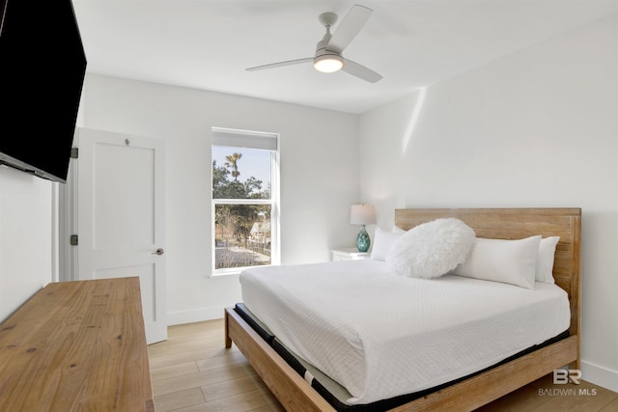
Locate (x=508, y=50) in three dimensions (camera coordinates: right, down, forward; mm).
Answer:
(1664, -1297, 2807)

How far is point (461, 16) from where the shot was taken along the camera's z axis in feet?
7.57

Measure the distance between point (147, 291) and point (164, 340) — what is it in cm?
49

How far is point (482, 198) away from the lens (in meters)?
3.11

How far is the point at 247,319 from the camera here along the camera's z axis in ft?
8.55

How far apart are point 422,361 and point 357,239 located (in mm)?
2793

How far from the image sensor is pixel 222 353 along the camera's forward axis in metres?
2.86

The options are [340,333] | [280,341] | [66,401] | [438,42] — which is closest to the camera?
[66,401]

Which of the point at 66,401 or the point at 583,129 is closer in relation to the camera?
the point at 66,401

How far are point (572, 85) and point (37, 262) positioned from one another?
3.58 m

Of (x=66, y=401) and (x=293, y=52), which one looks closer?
(x=66, y=401)

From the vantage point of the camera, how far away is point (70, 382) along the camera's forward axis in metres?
0.73

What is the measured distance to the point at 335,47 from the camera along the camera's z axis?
86.9 inches

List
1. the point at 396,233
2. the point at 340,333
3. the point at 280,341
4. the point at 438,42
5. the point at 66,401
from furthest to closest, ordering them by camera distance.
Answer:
the point at 396,233 → the point at 438,42 → the point at 280,341 → the point at 340,333 → the point at 66,401

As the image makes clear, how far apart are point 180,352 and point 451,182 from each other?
300 centimetres

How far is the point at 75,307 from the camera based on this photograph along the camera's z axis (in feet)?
4.26

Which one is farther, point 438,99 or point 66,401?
point 438,99

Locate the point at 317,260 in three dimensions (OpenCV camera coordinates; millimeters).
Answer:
(108, 722, 4414)

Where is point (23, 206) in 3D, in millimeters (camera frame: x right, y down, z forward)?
(-1235, 0, 1456)

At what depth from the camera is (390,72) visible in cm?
326

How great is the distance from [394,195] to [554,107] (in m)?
1.86

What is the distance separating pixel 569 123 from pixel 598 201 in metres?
0.61

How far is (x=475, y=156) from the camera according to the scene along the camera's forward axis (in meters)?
3.17
